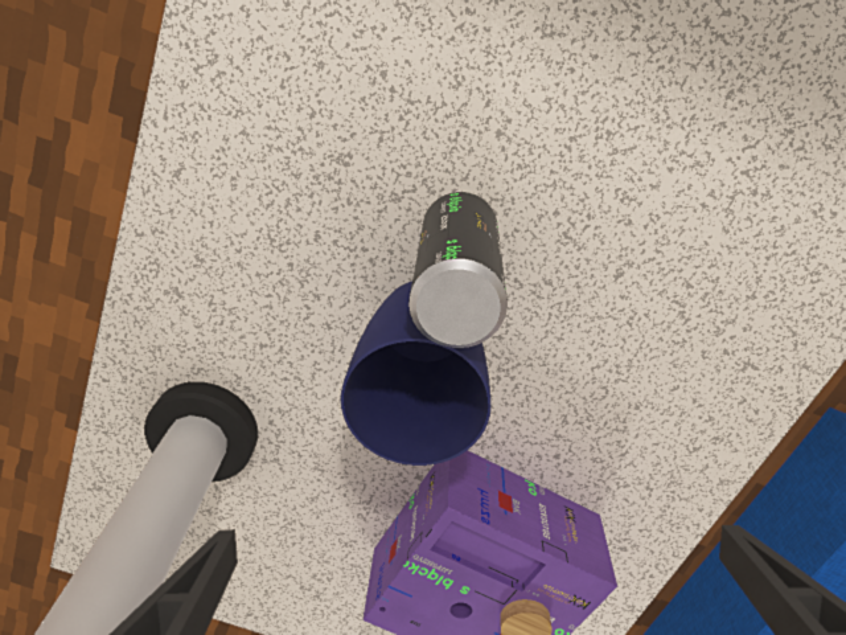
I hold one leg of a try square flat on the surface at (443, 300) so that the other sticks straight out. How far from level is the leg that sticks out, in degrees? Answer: About 90 deg
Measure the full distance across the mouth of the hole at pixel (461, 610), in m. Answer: About 0.018 m
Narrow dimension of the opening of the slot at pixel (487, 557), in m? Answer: About 0.034 m
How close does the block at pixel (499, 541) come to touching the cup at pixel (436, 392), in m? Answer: About 0.069 m
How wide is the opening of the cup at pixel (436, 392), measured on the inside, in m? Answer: About 0.088 m
